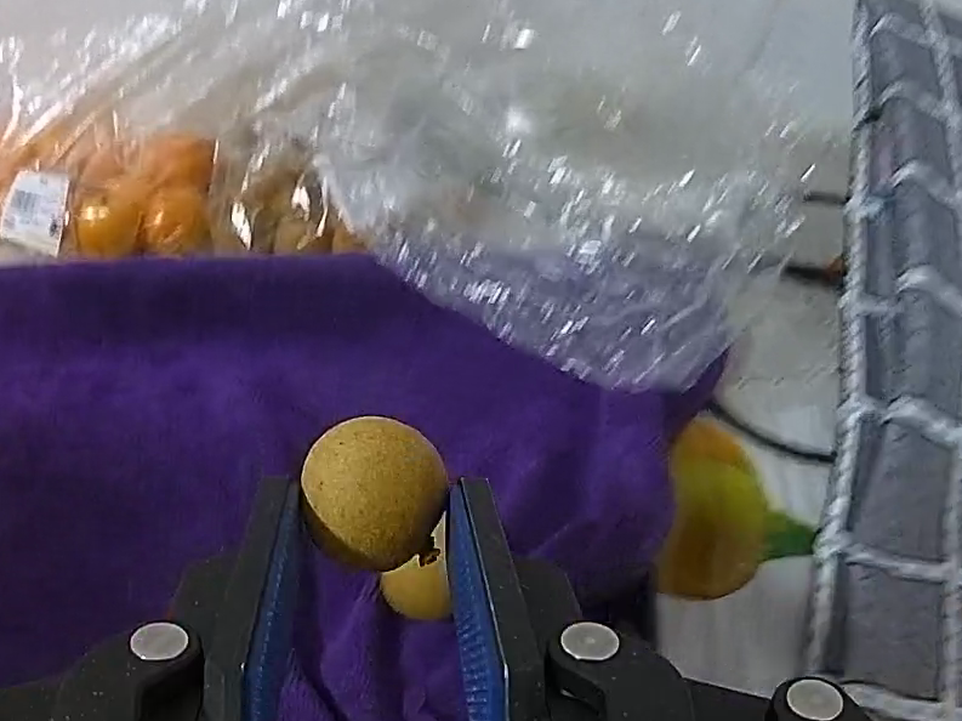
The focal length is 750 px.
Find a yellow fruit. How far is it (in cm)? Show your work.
Pixel: (375, 477)
Endpoints: (337, 558), (404, 425)
Span in pixels = sqrt((404 - 337)^2 + (558 - 425)^2) = 149 px
True span ≈ 2.4 cm
Distance = focal length * true span / span in pixels = 750 * 2.4 / 149 = 12.1 cm
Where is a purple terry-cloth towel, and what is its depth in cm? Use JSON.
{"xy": [113, 406], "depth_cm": 26.7}
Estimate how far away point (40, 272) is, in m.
0.286
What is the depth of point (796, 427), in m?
0.218
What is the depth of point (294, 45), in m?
0.316
